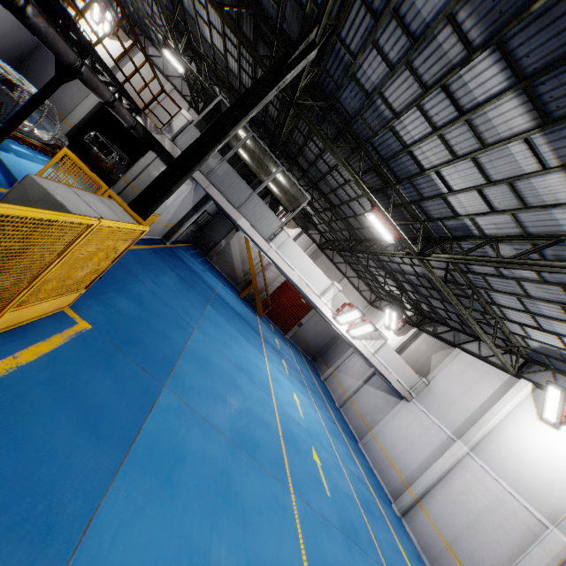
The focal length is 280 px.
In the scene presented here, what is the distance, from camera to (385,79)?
25.0 ft

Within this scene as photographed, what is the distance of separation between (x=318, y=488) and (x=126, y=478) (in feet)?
20.6

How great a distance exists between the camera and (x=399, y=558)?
8844 mm

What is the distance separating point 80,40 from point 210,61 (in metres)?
10.0

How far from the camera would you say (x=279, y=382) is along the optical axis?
13.3 m

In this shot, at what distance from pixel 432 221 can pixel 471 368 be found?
354 inches

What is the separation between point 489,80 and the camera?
18.6ft

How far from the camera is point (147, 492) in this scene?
12.9 ft

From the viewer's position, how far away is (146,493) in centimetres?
392

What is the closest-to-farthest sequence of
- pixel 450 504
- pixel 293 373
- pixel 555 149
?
pixel 555 149 < pixel 450 504 < pixel 293 373

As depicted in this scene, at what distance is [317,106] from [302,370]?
16.2 m

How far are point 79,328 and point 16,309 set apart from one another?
5.34 feet

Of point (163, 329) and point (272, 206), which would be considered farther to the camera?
point (272, 206)

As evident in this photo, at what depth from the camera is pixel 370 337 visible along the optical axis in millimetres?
15219

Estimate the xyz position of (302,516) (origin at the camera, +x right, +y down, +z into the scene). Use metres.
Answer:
(0.46, 5.33, 6.47)

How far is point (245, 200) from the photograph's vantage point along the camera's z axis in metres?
13.3

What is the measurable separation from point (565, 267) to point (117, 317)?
33.5ft

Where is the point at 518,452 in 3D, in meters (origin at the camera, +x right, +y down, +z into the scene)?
(9.01, 6.48, 10.82)

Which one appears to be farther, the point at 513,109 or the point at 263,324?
the point at 263,324

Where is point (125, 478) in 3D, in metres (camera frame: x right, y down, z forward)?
(-2.14, 2.66, 3.84)

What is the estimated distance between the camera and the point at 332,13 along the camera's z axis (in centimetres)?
738

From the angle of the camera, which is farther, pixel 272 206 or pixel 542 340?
pixel 272 206

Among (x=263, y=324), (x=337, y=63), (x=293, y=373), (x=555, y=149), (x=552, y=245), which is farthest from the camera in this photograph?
(x=263, y=324)
